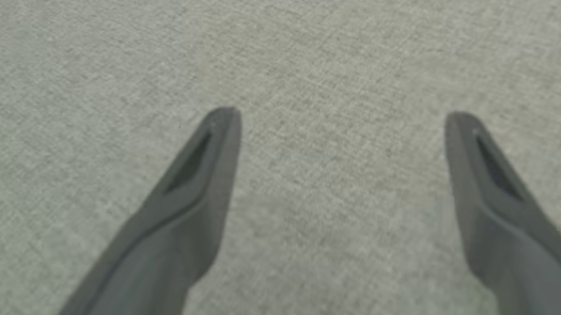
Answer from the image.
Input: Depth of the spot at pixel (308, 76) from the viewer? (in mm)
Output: 159 mm
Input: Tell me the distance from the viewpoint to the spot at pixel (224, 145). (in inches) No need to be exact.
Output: 4 in
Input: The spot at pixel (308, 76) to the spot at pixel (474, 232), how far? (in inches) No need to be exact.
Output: 3 in
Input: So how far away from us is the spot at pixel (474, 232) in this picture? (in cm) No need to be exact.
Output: 8 cm
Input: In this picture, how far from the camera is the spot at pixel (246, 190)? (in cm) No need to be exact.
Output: 14 cm
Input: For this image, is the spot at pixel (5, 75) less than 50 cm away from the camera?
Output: yes
